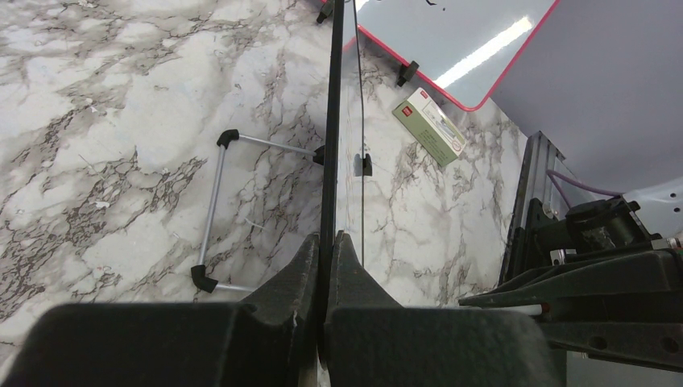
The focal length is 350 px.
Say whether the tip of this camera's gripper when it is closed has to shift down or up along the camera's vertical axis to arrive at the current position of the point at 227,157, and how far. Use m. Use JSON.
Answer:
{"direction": "up", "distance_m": 0.058}

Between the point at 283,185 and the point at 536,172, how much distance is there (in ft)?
1.765

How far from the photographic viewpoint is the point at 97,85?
0.298 metres

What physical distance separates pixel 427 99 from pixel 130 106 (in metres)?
0.376

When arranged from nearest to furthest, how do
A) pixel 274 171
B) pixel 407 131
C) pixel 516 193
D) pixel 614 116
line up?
pixel 274 171 → pixel 407 131 → pixel 516 193 → pixel 614 116

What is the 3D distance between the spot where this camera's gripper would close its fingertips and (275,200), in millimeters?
207

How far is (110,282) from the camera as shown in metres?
0.246

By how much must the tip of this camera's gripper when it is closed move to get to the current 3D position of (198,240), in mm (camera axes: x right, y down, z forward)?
(-115, 17, 142)

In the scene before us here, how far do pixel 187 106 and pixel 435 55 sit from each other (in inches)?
14.48

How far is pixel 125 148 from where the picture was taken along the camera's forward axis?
0.289 meters

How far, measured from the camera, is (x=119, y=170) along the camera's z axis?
11.01 inches

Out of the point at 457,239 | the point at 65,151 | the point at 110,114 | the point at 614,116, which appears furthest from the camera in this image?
the point at 614,116

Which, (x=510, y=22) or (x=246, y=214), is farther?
(x=510, y=22)

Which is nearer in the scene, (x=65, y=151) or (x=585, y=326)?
(x=585, y=326)

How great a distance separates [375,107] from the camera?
19.51 inches

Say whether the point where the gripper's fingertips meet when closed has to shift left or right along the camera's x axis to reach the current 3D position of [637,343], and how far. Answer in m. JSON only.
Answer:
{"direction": "right", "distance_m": 0.170}

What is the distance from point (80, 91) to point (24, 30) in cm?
6.5

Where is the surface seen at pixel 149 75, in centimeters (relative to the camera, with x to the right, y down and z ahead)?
(-18.5, -11.6, 32.7)

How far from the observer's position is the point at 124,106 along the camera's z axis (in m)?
0.303

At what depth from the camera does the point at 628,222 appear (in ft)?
1.327

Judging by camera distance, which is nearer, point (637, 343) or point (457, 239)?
point (637, 343)

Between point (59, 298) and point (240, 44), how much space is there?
1.016 feet

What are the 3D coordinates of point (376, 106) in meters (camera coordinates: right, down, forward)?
(0.045, -0.131, 0.498)

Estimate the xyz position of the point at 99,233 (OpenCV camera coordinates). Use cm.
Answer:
(-18.1, 2.6, 25.5)

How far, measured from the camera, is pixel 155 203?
284 mm

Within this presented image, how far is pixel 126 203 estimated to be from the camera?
0.272m

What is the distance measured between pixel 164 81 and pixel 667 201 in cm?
58.7
